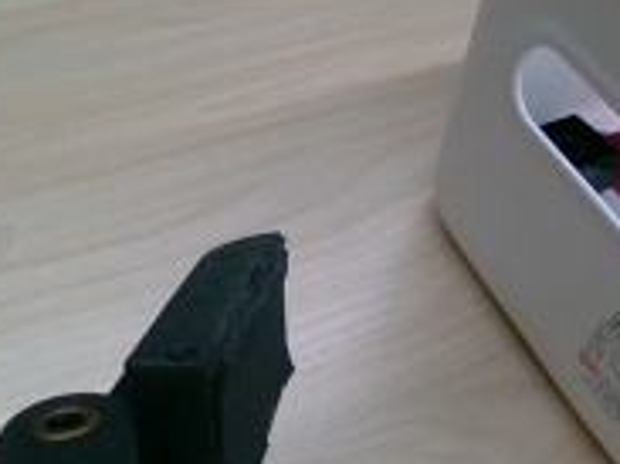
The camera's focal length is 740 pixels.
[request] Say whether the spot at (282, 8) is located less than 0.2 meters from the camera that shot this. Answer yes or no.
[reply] No
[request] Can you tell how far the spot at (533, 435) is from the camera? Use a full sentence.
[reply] The distance between the lens and the spot at (533, 435) is 0.246 meters.
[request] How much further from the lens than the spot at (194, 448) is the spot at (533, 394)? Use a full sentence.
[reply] Depth-wise, the spot at (533, 394) exceeds the spot at (194, 448) by 0.176 meters.
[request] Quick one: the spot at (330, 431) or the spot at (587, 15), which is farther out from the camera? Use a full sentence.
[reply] Ranking the spot at (587, 15) and the spot at (330, 431) by depth, the farther comes out as the spot at (330, 431).
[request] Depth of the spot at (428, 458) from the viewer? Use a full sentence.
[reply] The spot at (428, 458) appears at a camera distance of 0.238 meters.
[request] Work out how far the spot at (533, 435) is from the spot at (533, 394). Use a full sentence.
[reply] In the real scene, the spot at (533, 435) and the spot at (533, 394) are separated by 0.016 meters, point to point.
